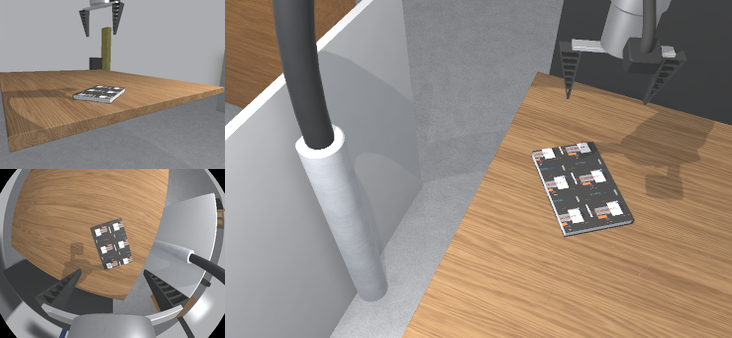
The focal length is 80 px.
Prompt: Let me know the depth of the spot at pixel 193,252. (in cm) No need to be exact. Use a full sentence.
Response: Looking through the camera, the spot at pixel 193,252 is about 30 centimetres away.

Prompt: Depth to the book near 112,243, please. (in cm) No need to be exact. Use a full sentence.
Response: The distance from the camera to the book near 112,243 is 30 centimetres.

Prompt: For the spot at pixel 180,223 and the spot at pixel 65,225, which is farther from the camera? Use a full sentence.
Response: When the spot at pixel 180,223 and the spot at pixel 65,225 are compared by camera distance, the farther is the spot at pixel 180,223.

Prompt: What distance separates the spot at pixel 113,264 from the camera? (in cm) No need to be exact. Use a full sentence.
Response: By my estimate, the spot at pixel 113,264 is 32 centimetres from the camera.

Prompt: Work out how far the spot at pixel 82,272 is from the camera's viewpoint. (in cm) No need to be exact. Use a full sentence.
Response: The camera sees the spot at pixel 82,272 at a depth of 35 centimetres.

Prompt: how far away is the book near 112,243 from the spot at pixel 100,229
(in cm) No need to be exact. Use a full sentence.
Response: The spot at pixel 100,229 and the book near 112,243 are 7 centimetres apart.

